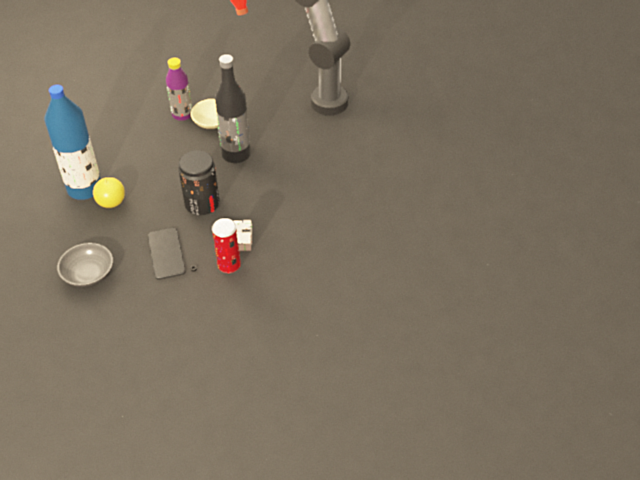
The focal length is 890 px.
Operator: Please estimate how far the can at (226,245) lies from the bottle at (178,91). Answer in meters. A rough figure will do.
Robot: 0.6 metres
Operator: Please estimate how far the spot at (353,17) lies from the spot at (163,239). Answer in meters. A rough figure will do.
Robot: 1.0 metres
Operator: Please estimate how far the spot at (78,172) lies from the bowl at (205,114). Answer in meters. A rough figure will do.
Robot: 0.4 metres
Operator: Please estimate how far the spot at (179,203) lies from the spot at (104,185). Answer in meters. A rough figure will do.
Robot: 0.2 metres
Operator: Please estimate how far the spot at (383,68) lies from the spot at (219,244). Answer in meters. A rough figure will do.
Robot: 0.9 metres
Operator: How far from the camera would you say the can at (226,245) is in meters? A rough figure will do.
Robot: 2.0 metres
